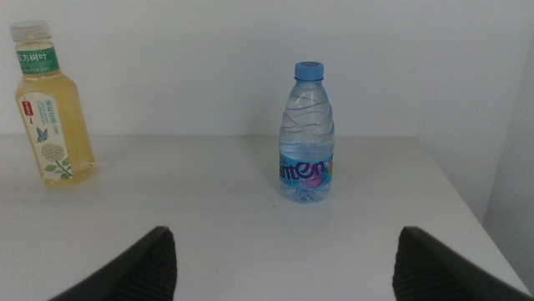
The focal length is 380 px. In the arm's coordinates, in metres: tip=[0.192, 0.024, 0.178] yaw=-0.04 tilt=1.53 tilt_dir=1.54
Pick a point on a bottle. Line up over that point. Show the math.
Bottle: pixel (47, 96)
Going straight down, the gripper lands: below the picture
Offset right in the picture ≈ -0.275 m
Offset up in the picture ≈ 0.346 m
Picture right, in the arm's axes = (cos(yaw), sin(yaw)) = (cos(-0.04), sin(-0.04)) = (0.999, -0.040)
Picture up, in the arm's axes = (-sin(yaw), cos(yaw)) = (0.040, 0.999)
Move = offset right × picture right + offset up × picture up = -0.275 × (0.999, -0.040) + 0.346 × (0.040, 0.999) = (-0.261, 0.357) m
New position = tip + move = (0.192, 0.024) + (-0.261, 0.357) = (-0.069, 0.381) m
Distance to move = √((-0.261)² + 0.357²) = 0.442 m
Already lined up (within 0.02 m)? 0.442 ≥ 0.02, so no
